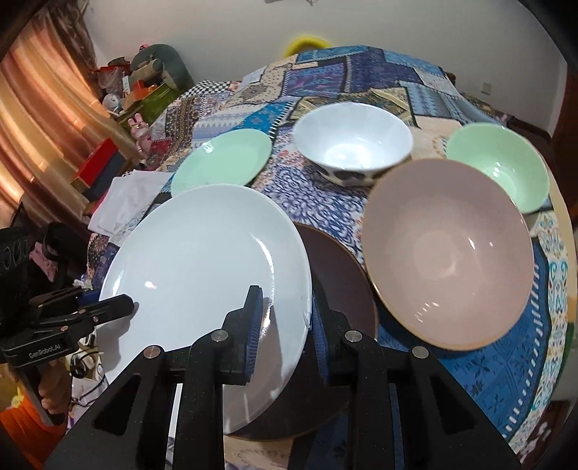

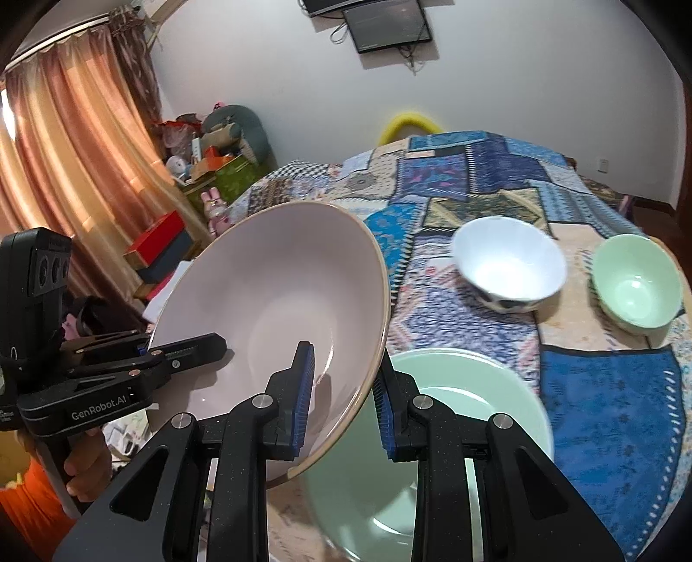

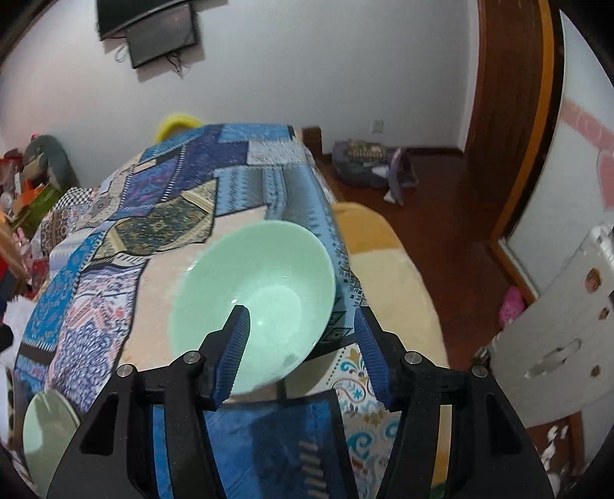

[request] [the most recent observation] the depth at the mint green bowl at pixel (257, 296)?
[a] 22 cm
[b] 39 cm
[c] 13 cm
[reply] a
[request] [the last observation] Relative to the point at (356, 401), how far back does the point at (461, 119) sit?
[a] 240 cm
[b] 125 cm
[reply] b
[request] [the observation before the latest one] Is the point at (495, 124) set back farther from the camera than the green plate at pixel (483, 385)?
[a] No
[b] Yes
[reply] b
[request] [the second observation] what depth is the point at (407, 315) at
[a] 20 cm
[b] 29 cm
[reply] b
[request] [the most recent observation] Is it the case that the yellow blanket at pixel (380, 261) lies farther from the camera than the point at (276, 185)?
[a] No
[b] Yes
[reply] a
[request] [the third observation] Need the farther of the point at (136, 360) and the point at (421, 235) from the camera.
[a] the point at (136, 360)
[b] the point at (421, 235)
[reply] b
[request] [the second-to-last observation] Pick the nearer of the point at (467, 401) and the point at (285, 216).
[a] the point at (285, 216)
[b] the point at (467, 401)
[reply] a
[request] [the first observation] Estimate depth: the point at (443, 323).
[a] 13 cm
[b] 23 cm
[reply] a
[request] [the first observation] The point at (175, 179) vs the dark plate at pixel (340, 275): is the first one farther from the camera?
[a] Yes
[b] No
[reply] a
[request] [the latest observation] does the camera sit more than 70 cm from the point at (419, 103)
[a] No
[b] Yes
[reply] b
